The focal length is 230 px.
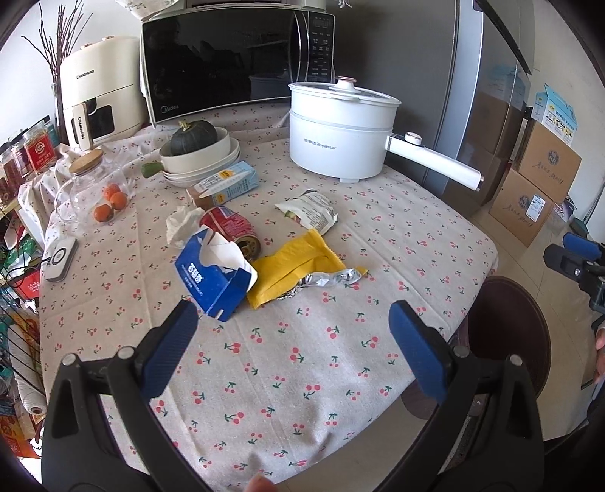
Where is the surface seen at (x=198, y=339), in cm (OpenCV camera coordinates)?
(-10.0, 10.8, 21.7)

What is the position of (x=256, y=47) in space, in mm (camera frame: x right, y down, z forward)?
(-80, -419, 379)

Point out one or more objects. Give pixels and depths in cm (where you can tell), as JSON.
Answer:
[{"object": "white electric pot", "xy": [340, 128], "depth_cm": 36.6}, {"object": "microwave", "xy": [234, 64], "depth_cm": 39.1}, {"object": "light-blue carton", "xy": [227, 185], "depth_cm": 36.3}, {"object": "torn blue tissue box", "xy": [215, 275], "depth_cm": 23.2}, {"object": "torn printed packet", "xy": [310, 213], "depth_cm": 33.8}, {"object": "air fryer", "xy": [99, 94]}]

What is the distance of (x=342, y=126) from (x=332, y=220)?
169 mm

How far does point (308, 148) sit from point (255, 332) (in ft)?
1.110

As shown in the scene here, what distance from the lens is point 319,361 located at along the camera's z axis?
20.4 centimetres

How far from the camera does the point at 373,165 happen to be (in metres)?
0.429

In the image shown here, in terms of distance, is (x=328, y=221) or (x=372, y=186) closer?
(x=328, y=221)

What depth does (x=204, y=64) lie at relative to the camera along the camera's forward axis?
1.177 feet

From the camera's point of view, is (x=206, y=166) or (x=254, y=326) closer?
(x=254, y=326)

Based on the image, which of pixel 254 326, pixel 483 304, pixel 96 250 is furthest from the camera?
pixel 483 304

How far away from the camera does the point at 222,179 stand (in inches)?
14.49

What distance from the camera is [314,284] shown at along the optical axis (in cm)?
25.9

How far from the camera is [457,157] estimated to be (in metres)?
0.436

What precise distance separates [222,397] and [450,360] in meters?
0.199

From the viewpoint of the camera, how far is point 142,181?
1.434 feet

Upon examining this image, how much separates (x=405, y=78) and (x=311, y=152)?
38.2 centimetres

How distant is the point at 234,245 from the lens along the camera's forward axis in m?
0.249
